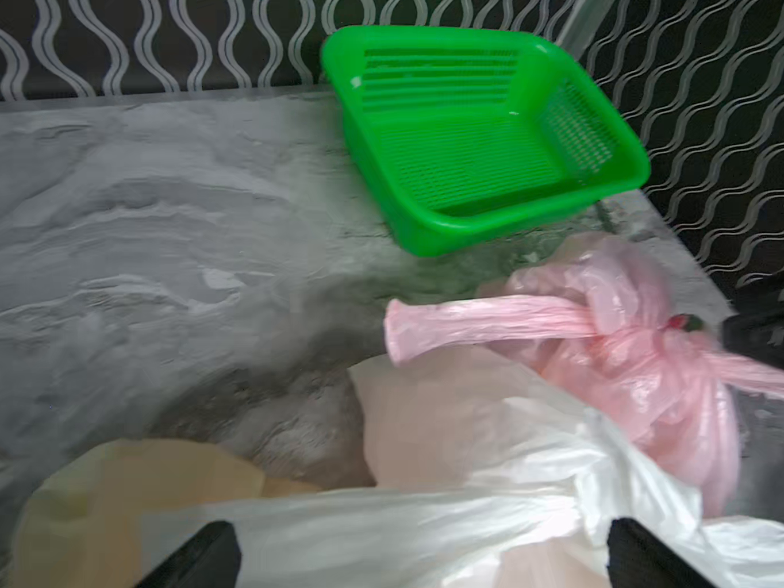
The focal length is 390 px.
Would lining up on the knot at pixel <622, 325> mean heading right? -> yes
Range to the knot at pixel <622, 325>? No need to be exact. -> 0.25 m or so.
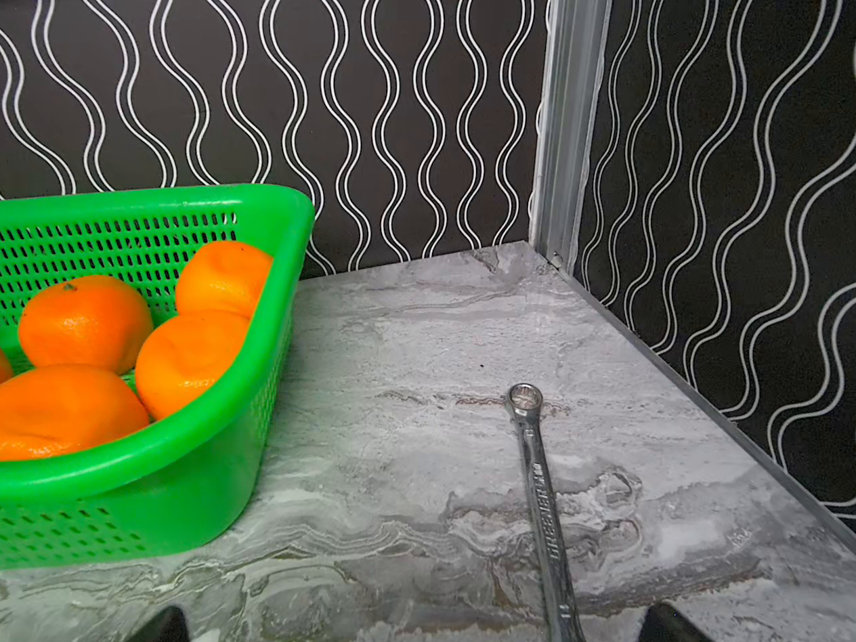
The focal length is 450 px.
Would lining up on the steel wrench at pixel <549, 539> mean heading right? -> yes
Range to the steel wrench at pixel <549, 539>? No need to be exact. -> 0.23 m or so.
